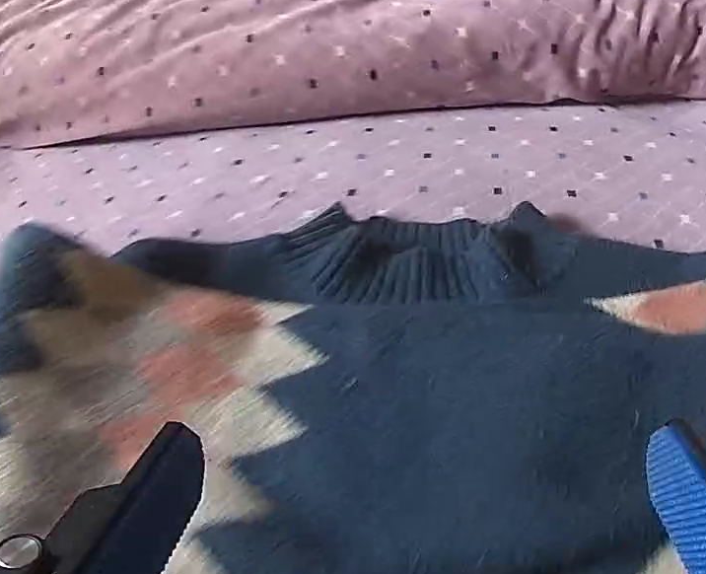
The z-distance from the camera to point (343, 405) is 273 millimetres.
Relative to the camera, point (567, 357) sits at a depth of 271 millimetres.
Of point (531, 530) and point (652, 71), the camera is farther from point (652, 71).
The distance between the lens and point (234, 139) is 535 millimetres.
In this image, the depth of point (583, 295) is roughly 316 millimetres.
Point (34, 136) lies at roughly 592 millimetres from the camera.
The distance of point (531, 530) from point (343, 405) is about 101 millimetres.
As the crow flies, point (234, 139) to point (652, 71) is 389 millimetres.
